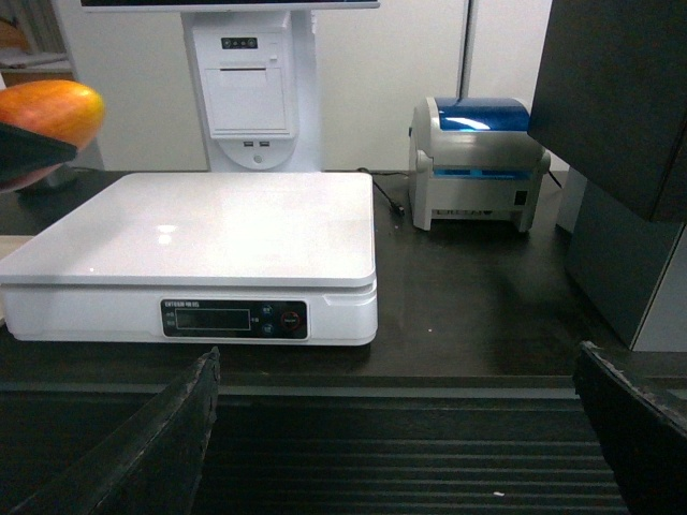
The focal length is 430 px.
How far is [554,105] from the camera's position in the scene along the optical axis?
47.9cm

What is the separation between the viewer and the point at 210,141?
67.2 cm

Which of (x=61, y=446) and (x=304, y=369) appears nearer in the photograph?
(x=304, y=369)

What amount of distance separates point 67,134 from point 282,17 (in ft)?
1.195

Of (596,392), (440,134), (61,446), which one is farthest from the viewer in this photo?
(440,134)

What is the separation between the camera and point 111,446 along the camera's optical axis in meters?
0.073

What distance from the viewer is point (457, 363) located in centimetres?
40.7

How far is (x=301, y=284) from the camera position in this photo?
0.375 m

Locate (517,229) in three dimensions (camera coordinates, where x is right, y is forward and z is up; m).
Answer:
(0.249, 0.643, 0.056)

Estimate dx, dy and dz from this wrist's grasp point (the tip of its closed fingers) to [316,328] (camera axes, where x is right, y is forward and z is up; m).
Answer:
(-0.040, 0.286, -0.033)

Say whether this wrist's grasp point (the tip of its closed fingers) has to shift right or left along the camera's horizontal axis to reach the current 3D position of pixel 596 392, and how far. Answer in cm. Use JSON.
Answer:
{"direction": "right", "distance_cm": 4.3}

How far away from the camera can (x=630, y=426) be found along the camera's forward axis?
0.263 ft

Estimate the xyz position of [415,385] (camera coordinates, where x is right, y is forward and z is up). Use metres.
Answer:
(0.060, 0.397, -0.110)

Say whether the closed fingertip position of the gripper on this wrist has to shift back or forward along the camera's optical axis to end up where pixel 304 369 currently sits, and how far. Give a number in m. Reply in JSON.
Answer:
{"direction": "forward", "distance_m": 0.297}

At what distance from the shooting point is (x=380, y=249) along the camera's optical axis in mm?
603

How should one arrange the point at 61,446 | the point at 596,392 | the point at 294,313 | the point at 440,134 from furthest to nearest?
1. the point at 440,134
2. the point at 61,446
3. the point at 294,313
4. the point at 596,392

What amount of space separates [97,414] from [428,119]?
526 millimetres

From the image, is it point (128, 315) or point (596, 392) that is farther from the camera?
point (128, 315)

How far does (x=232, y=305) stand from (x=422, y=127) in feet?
1.316

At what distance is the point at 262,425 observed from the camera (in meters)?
0.424

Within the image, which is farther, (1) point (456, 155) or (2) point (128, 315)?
(1) point (456, 155)

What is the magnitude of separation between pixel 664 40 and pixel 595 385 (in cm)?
31.2

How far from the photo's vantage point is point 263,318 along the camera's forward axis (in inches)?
15.02

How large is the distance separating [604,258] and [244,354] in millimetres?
388

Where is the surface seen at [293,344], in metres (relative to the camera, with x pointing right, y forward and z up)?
(-0.051, 0.391, -0.071)

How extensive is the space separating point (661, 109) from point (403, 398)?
0.305 metres

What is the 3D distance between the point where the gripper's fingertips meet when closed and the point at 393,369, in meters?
0.308
